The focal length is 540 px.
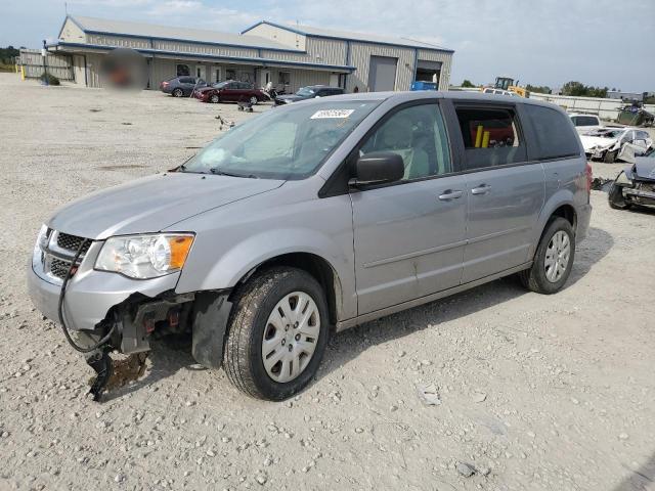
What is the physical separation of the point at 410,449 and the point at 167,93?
3787cm

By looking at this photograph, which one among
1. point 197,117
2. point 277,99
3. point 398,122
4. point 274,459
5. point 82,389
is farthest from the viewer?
point 277,99

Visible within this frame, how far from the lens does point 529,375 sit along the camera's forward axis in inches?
147

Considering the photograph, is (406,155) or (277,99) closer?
(406,155)

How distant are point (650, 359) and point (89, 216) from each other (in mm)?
4047

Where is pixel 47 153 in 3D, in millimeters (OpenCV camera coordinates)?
(-6833, -2236, 13250)

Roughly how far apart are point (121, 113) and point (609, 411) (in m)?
27.4

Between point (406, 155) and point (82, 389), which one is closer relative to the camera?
point (82, 389)

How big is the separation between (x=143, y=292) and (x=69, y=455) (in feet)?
2.87

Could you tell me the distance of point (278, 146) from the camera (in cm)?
393

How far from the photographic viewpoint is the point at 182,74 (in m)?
44.8

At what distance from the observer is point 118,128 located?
20578 millimetres

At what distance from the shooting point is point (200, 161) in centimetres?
420

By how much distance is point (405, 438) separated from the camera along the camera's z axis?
9.79 feet

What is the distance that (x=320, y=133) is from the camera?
3.78m

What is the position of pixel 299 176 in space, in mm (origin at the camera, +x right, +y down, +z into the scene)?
(-177, -434, 3406)

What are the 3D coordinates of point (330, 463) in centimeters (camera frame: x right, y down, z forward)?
(1, 111, 275)

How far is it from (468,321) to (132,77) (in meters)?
7.84

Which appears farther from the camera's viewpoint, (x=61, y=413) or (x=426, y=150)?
(x=426, y=150)

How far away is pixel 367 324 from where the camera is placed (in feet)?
14.5

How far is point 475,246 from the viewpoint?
4.34 meters

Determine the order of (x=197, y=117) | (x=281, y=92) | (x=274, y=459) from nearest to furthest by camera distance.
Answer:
(x=274, y=459) < (x=197, y=117) < (x=281, y=92)

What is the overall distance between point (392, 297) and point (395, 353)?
0.44 m
